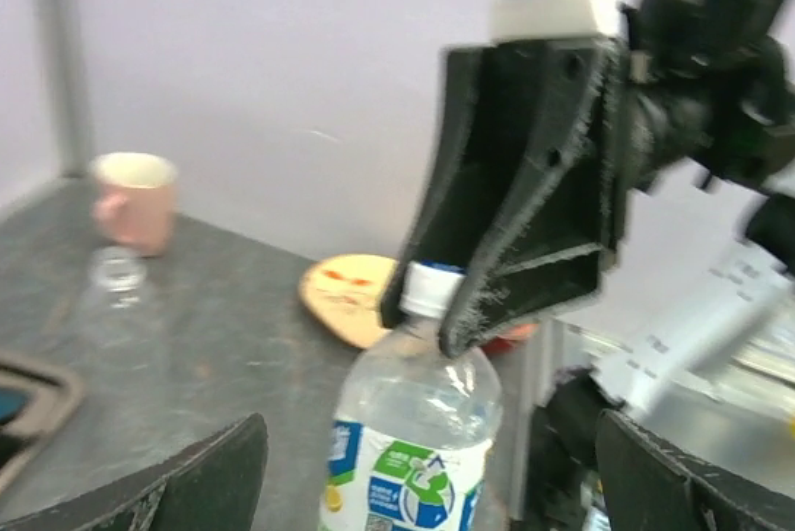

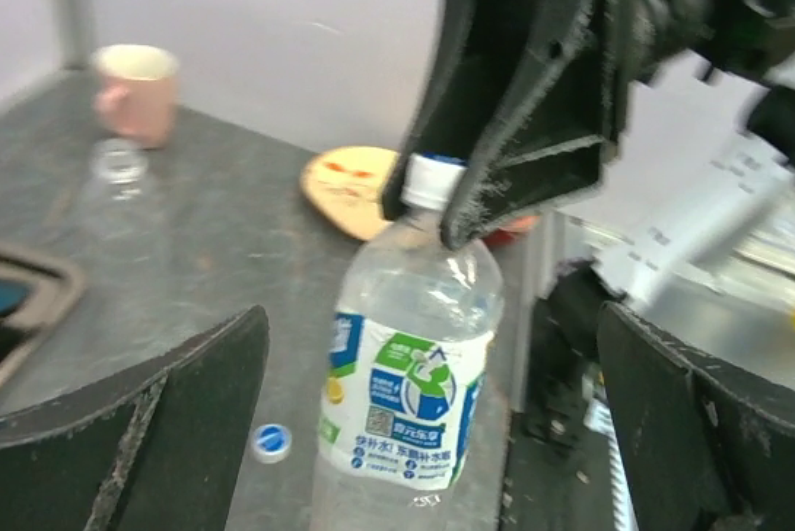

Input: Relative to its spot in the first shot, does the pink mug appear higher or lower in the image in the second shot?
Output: higher
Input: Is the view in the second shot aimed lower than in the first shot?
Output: yes
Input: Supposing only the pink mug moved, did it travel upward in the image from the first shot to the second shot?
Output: yes
